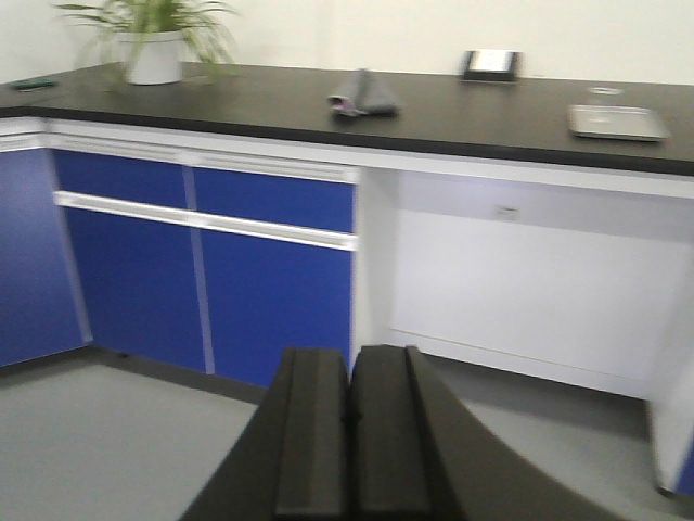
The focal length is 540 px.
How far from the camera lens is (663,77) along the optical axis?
56.38 inches

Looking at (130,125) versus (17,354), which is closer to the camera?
(130,125)

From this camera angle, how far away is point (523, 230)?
135.3 cm

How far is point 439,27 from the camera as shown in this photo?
5.150 ft

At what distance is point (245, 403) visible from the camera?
56.40 inches

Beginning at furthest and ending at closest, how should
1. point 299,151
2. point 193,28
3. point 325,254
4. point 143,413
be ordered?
point 193,28, point 143,413, point 325,254, point 299,151

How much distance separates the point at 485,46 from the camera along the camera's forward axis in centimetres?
154.8

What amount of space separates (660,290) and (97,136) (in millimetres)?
1366

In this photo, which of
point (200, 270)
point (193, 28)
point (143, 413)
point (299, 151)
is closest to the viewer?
point (299, 151)

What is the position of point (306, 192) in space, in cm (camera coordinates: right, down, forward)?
(-8.2, -10.3, 110.6)

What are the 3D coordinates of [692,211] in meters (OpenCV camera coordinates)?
(0.769, -0.070, 1.202)

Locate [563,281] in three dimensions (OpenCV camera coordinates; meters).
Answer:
(0.553, 0.100, 1.373)

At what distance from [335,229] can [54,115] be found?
69.4cm

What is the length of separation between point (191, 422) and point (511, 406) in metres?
0.835

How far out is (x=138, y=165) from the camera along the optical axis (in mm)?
1227

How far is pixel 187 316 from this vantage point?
4.483ft

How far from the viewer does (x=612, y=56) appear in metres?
1.453

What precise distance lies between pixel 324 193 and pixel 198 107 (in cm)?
36.6

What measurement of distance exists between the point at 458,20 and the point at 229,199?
872 millimetres

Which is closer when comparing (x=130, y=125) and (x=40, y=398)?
(x=130, y=125)

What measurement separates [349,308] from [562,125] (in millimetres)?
571

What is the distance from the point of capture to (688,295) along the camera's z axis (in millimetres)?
1197

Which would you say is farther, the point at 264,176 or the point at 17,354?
the point at 17,354
